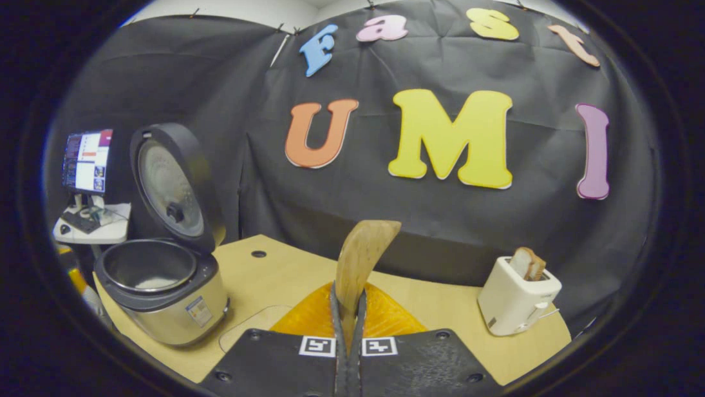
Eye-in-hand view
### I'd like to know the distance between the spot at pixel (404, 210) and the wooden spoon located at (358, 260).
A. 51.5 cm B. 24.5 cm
A. 51.5 cm

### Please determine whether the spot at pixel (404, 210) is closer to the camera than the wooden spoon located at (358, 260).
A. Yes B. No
B. No

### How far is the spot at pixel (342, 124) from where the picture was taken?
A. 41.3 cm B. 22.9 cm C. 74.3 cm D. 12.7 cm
C. 74.3 cm

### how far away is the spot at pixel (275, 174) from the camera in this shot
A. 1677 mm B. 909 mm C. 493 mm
B. 909 mm

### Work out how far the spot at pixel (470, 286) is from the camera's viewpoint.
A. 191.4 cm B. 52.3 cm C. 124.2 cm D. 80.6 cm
B. 52.3 cm

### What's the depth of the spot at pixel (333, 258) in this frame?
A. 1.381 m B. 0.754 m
B. 0.754 m

